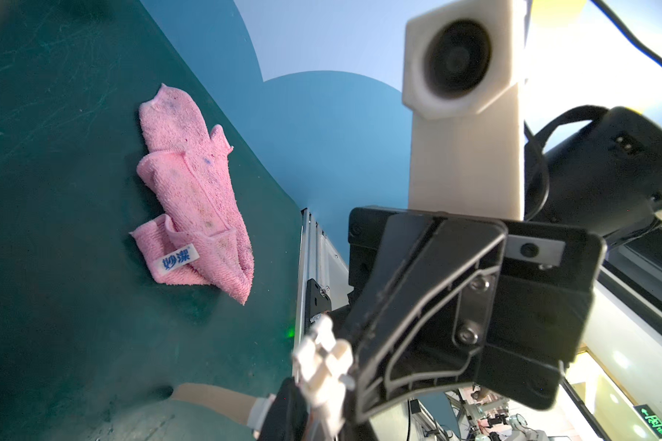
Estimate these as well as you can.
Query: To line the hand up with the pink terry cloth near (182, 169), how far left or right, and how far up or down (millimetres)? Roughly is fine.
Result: 132 to the left / 37 up
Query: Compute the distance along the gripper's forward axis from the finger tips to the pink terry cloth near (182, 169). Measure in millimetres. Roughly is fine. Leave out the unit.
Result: 185
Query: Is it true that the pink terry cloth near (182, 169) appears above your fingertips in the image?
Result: yes
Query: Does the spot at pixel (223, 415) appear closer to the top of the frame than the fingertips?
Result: no
